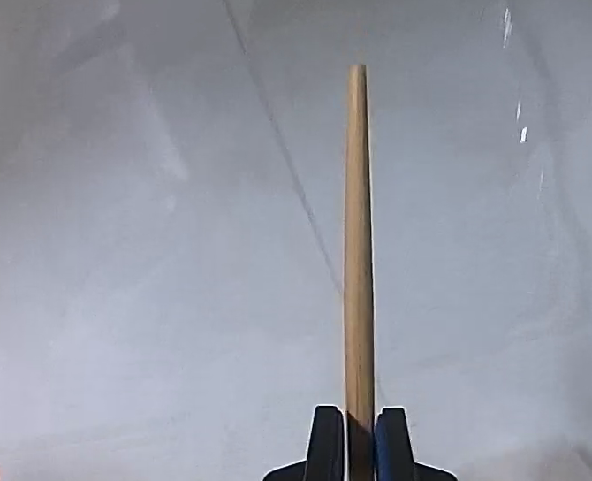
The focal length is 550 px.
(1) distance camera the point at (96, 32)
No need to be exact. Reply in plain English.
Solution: Maybe 28 centimetres.
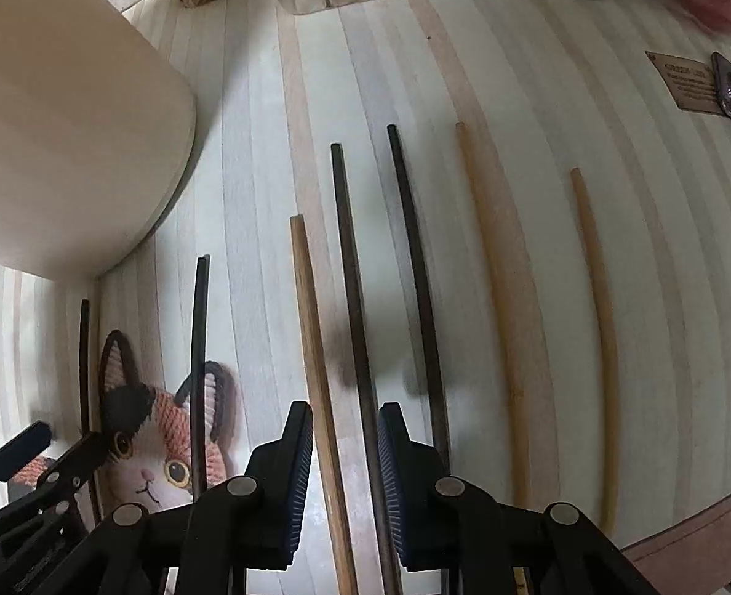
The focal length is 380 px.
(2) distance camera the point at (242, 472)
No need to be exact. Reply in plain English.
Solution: Maybe 15 centimetres.
